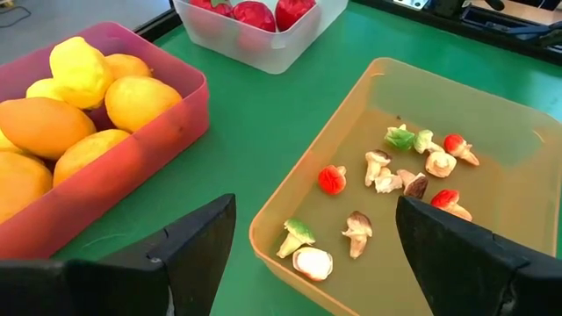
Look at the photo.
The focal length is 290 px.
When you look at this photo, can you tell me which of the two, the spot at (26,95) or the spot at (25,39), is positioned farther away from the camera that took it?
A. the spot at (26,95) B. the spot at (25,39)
B.

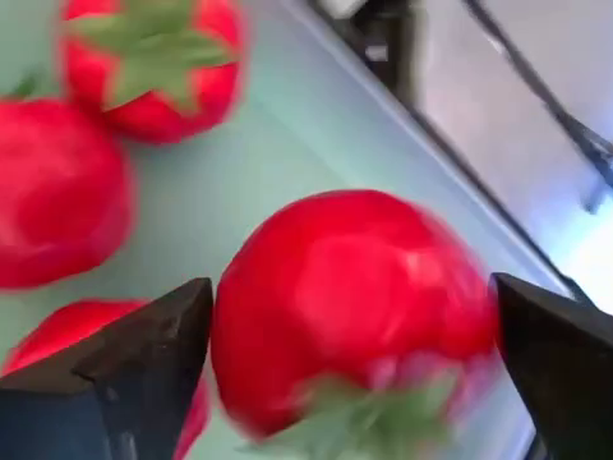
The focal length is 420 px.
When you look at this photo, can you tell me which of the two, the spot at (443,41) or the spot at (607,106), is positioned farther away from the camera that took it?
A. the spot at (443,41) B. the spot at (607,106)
B.

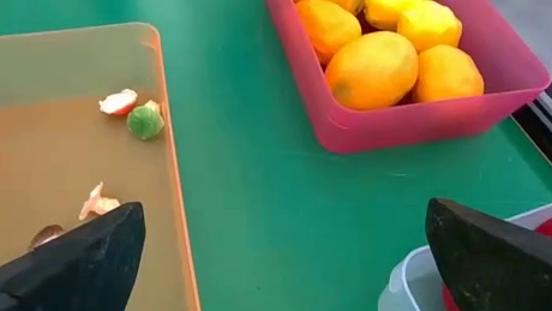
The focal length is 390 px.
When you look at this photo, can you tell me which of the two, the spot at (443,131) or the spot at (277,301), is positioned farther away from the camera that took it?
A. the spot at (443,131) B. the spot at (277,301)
A.

